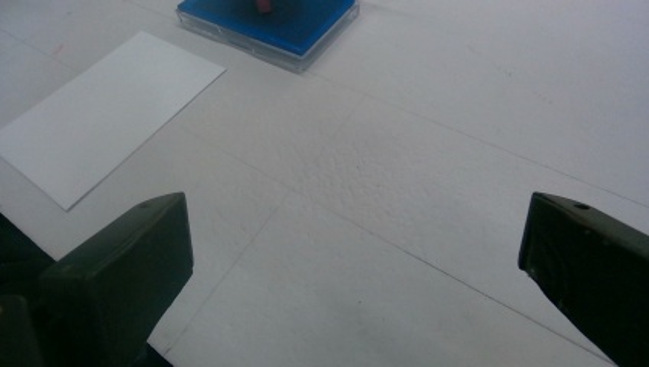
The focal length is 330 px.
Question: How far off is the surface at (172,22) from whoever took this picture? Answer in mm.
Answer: That's 304 millimetres.

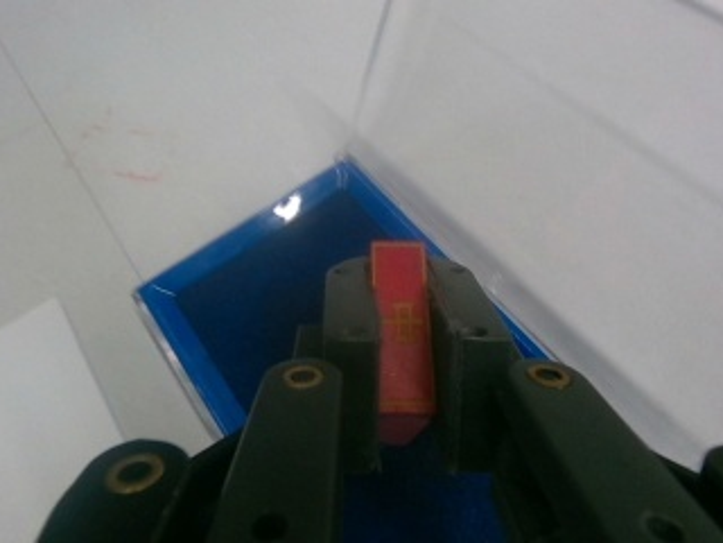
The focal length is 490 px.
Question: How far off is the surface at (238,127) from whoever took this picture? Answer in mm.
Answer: That's 205 millimetres.

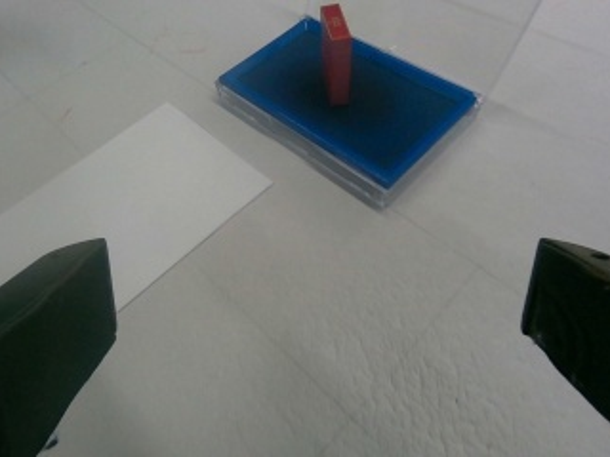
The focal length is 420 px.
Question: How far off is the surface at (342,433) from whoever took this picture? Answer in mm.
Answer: That's 165 millimetres.

